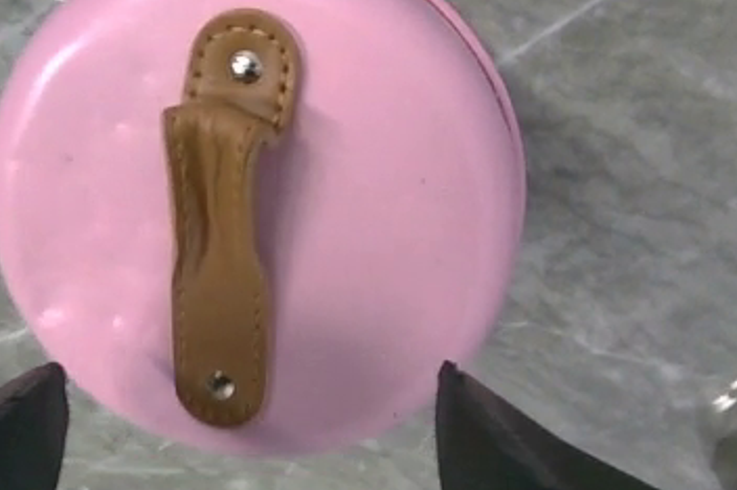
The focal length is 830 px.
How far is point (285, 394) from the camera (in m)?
0.167
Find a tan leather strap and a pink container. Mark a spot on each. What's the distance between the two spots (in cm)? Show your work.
Tan leather strap: pixel (243, 72), depth ≈ 14.2 cm
Pink container: pixel (392, 187), depth ≈ 14.4 cm
Gap across the image ≈ 3.3 cm
Depth gap = 14.4 − 14.2 = 0.2 cm
Straight-line distance = √(gap across the image² + depth gap²) = √(3.3² + 0.2²) = 3.3 cm
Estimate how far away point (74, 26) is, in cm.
15.0
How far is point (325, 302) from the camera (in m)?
0.156
